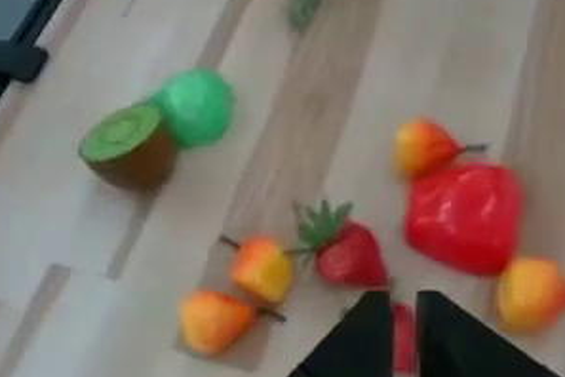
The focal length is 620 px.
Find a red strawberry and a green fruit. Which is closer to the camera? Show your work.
Red strawberry: at (337, 238), depth ≈ 28.4 cm
Green fruit: at (194, 99), depth ≈ 34.5 cm
Compare the depths: 28.4 < 34.5
Closer to the camera: red strawberry
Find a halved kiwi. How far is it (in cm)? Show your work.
Location: (126, 149)
Edges: (104, 118), (166, 179)
Apparent size = √((166 − 104)² + (179 − 118)²) = 87 px
Actual size ≈ 4.8 cm
Depth = focal length × actual size ÷ apparent size = 620 × 4.8 ÷ 87 = 34.2 cm
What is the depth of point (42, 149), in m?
0.375
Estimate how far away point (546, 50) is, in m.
0.346
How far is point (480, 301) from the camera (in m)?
0.287
